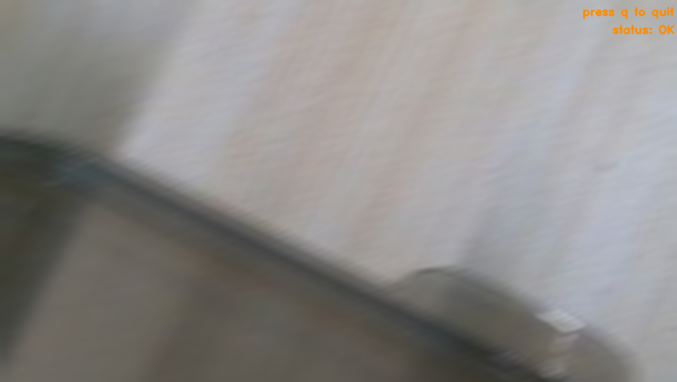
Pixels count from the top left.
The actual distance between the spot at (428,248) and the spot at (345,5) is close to 5.0 cm.
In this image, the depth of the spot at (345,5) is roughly 14.8 cm.
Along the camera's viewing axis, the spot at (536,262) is 14.0 cm out.
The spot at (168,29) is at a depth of 14.5 cm.
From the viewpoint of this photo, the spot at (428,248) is 14.0 cm away.
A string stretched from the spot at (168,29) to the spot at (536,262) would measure 8.2 cm.
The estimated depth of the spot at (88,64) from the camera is 14.3 cm.
